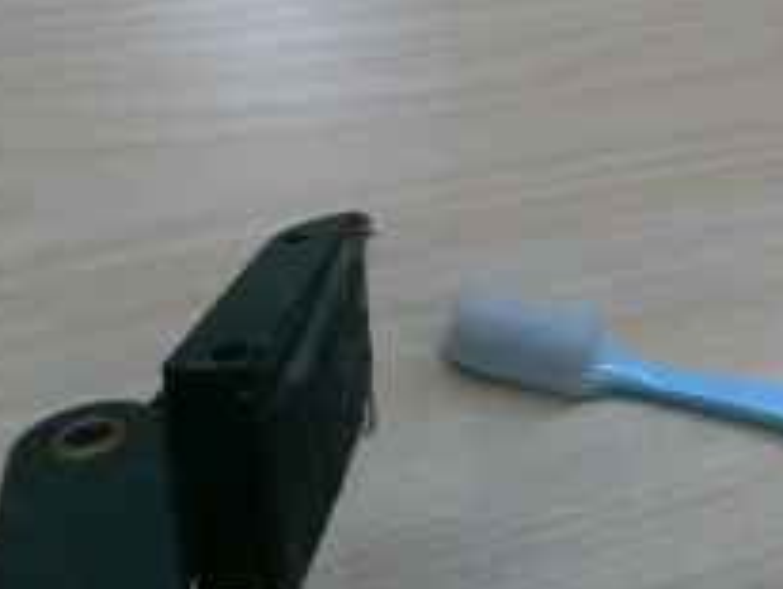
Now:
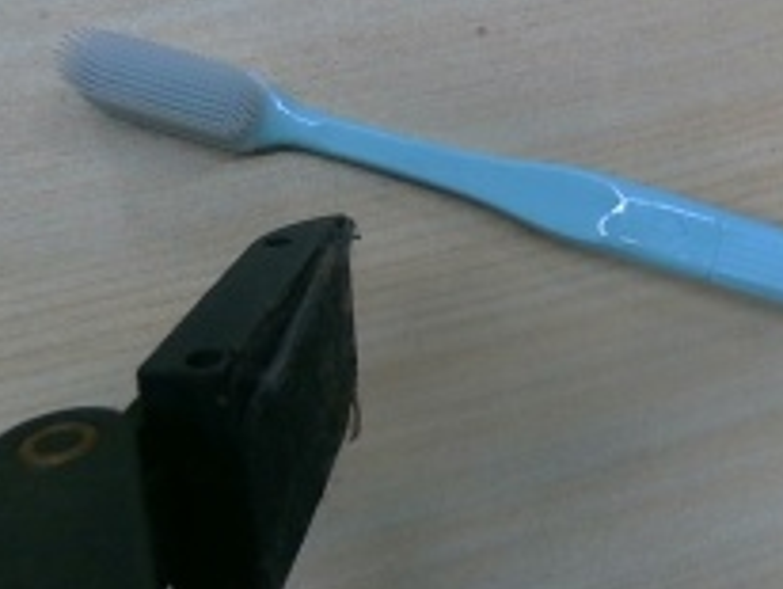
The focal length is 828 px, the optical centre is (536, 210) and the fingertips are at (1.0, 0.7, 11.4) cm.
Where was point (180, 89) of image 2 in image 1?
[536, 330]
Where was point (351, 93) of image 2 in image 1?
[663, 348]
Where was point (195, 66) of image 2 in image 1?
[554, 307]
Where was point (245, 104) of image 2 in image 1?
[584, 343]
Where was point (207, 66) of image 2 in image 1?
[563, 306]
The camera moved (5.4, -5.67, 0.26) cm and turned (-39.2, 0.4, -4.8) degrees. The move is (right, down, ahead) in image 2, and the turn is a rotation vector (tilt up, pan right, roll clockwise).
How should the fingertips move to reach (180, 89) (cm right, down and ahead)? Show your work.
Match in image 1: (536, 330)
Lens distortion: small
With the camera's turn undone = (536, 330) rotated by (39.2, -0.4, 4.8) degrees = (545, -287)
Shift in y = -287 − 89 = -376 px
Pixels from centre = -287 − 210 = -497 px
Depth = (focal length × move down − pixels from centre × move ahead) ÷ shift = (828 × (-5.67) − (-497) × 0.26) ÷ (-376) = (-4694.76 − (-129.22)) ÷ (-376) = -4565.54 ÷ (-376) = 12.1 cm
Right of the camera = (x − centre x) × depth ÷ focal length = (180 − 536) × 12.1 ÷ 828 = -5.2 cm
Down from the camera = (y − centre y) × depth ÷ focal length = (89 − 210) × 12.1 ÷ 828 = -1.8 cm
From the fingertips = (right, down, depth) − fingertips = (-5.2, -1.8, 12.1) − (1.0, 0.7, 11.4) = (-6.2, -2.5, 0.7) cm
Would the fingertips close on that exact spot? no
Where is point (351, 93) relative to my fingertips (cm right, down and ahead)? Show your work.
Match in image 1: (663, 348)
Lens distortion: small
With the camera's turn undone = (663, 348) rotated by (39.2, -0.4, 4.8) degrees = (686, -250)
Shift in y = -250 − 93 = -343 px
Pixels from centre = -250 − 210 = -460 px
Depth = (focal length × move down − pixels from centre × move ahead) ÷ shift = (828 × (-5.67) − (-460) × 0.26) ÷ (-343) = (-4694.76 − (-119.6)) ÷ (-343) = -4575.16 ÷ (-343) = 13.3 cm
Right of the camera = (x − centre x) × depth ÷ focal length = (351 − 536) × 13.3 ÷ 828 = -3.0 cm
Down from the camera = (y − centre y) × depth ÷ focal length = (93 − 210) × 13.3 ÷ 828 = -1.9 cm
From the fingertips = (right, down, depth) − fingertips = (-3.0, -1.9, 13.3) − (1.0, 0.7, 11.4) = (-4.0, -2.6, 1.9) cm
Would the fingertips close on that exact spot? no
